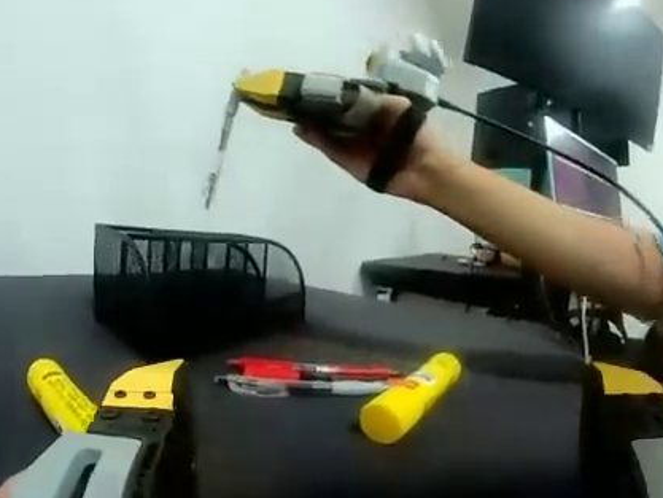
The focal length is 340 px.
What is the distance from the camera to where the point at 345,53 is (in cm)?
101.2

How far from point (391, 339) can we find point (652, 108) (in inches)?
32.33

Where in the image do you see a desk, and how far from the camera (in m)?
(453, 274), 1.126 m

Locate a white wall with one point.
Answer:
[56, 43]

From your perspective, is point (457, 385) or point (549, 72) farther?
point (549, 72)

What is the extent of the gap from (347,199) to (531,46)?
799mm

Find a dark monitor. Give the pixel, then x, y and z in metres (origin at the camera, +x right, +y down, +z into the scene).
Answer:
[565,27], at (0.427, -0.413, 0.412)

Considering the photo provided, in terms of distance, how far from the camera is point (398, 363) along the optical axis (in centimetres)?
30.4

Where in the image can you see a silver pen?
(224, 137)

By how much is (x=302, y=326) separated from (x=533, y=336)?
306 mm

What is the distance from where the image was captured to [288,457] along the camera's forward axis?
15.4 cm

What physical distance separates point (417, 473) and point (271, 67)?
2.830 ft

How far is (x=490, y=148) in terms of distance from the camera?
39.44 inches

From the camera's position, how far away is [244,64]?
0.69m

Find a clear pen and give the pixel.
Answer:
(291,389)

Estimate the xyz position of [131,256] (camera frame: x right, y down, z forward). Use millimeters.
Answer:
(-177, 11, 257)

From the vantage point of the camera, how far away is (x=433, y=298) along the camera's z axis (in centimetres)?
117.6

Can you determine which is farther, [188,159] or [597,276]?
[188,159]

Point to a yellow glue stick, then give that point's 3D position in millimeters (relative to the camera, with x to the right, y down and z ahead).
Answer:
(410, 395), at (46, 91, 189)

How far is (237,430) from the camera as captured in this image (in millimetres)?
173

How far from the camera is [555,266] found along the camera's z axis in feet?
0.81

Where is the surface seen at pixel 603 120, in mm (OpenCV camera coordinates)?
(576, -268, 504)

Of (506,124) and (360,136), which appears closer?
(360,136)
